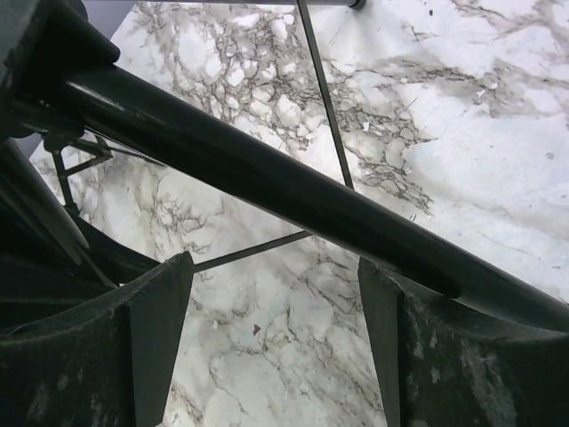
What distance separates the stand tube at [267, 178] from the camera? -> About 103 mm.
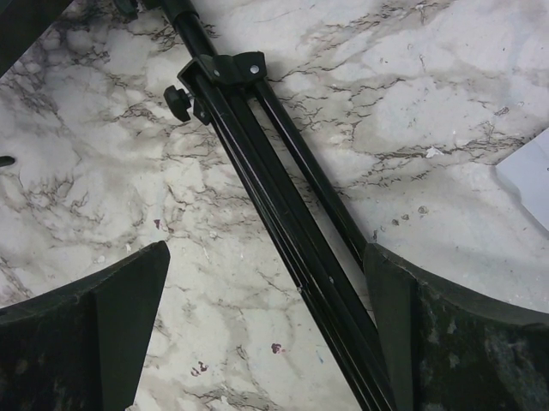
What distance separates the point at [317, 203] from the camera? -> About 245 mm.
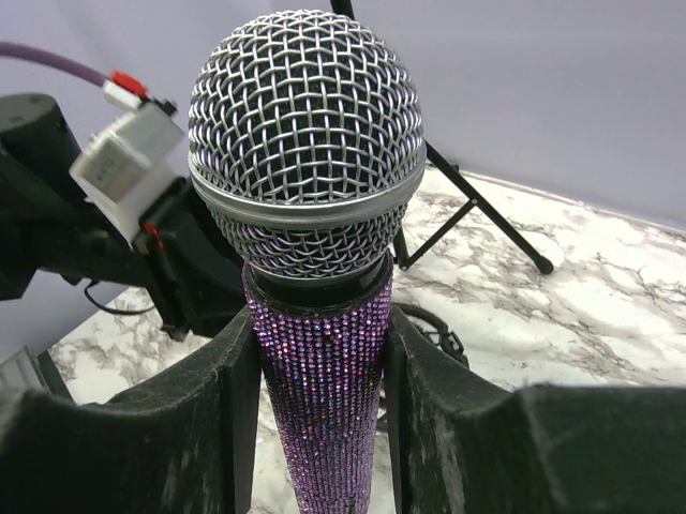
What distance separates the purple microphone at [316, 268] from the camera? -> About 88 mm.
